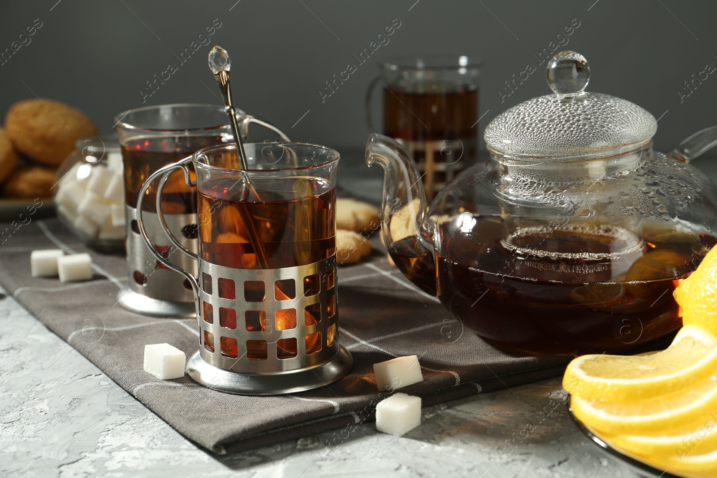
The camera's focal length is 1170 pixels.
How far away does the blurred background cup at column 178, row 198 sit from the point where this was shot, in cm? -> It's roughly 58.7cm from the lens.
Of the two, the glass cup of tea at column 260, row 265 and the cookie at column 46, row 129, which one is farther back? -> I think the cookie.
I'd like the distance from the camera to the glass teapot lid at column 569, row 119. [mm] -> The camera is 512mm from the glass teapot lid at column 569, row 119.
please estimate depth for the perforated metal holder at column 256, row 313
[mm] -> It's roughly 501mm from the lens.
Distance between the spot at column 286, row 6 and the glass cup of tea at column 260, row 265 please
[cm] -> It's about 55.2cm.
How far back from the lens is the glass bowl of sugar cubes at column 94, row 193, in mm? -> Close to 692mm.
